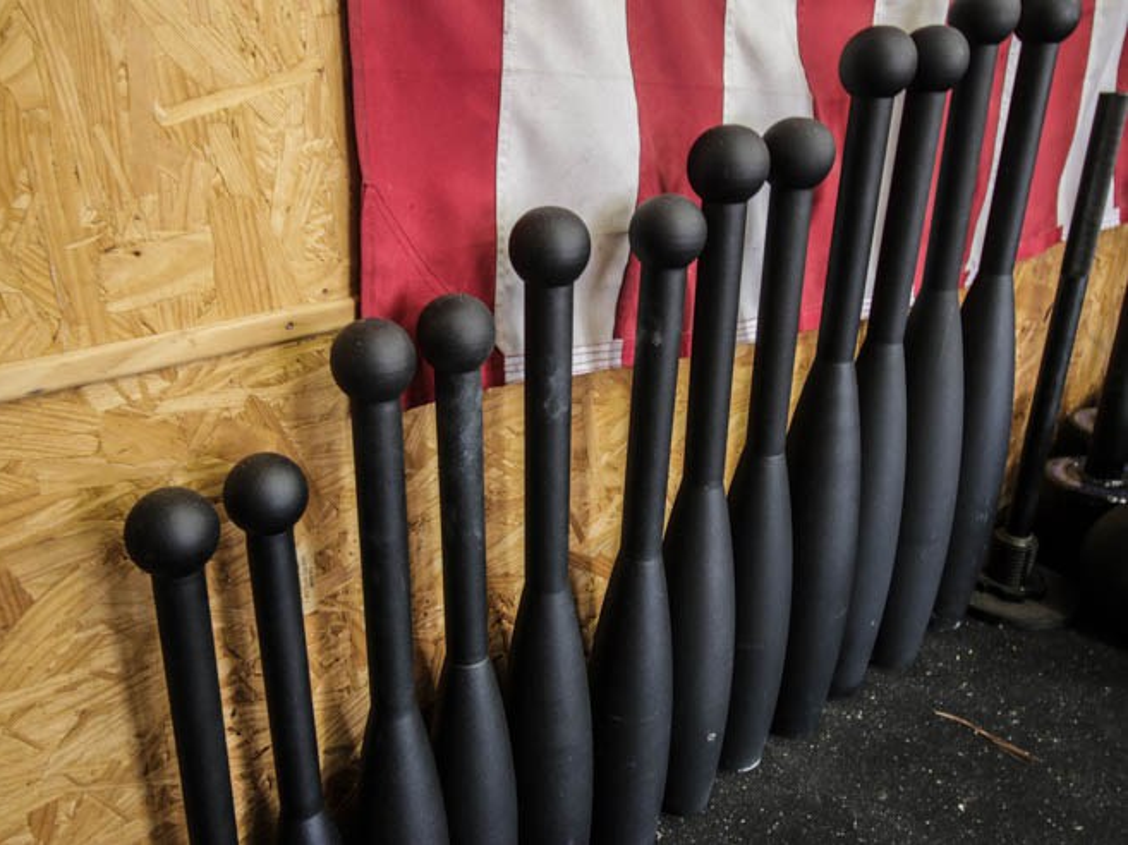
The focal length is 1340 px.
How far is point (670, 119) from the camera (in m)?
0.97
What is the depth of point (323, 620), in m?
0.97
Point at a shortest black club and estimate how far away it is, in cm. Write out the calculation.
Pixel: (172, 533)
Edges: (126, 543), (218, 519)
Size in pixels = √((218 - 126)² + (543 - 519)²) = 95 px
Real size ≈ 5.8 cm
Depth = focal length × real size / size in pixels = 1340 × 5.8 / 95 = 81.8 cm
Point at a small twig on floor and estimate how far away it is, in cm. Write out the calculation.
Pixel: (989, 737)
Edges: (934, 710), (1036, 759)
Size in pixels = √((1036 - 934)² + (759 - 710)²) = 113 px
Real size ≈ 9.8 cm
Depth = focal length × real size / size in pixels = 1340 × 9.8 / 113 = 116.2 cm
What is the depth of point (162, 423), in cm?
85.2
